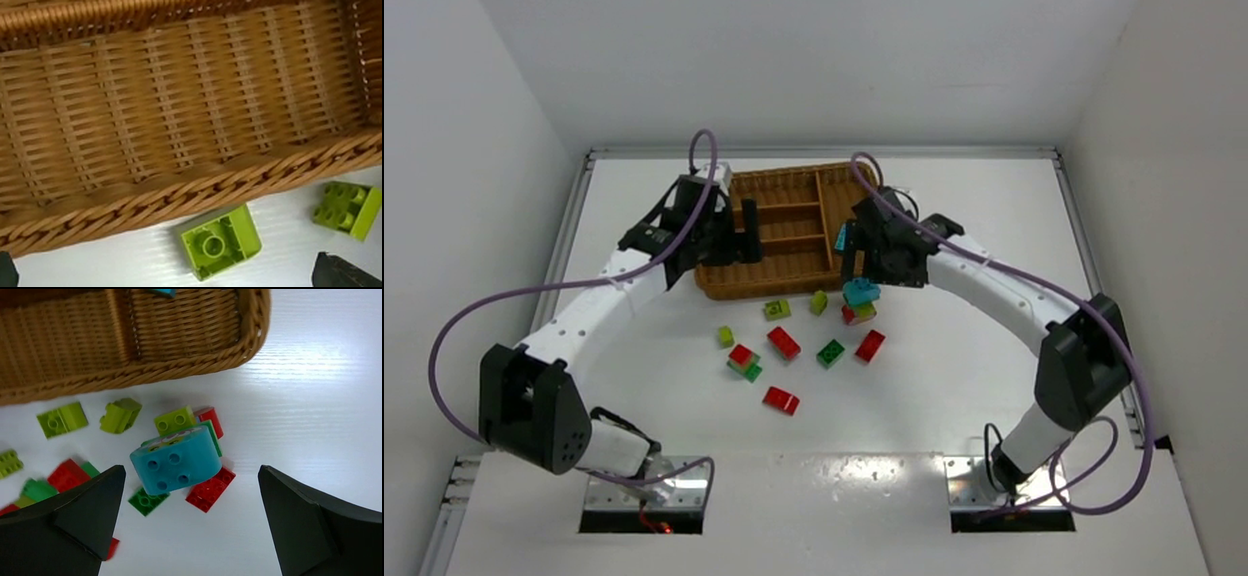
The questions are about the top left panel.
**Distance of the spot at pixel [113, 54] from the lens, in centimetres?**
30.5 centimetres

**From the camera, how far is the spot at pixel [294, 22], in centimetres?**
33.3 centimetres

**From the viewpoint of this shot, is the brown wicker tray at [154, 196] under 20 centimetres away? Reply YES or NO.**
NO

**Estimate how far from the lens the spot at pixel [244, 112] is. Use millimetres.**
326 millimetres

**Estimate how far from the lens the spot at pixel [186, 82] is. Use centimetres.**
31.5 centimetres

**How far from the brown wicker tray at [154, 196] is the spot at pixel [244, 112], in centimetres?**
9.7 centimetres

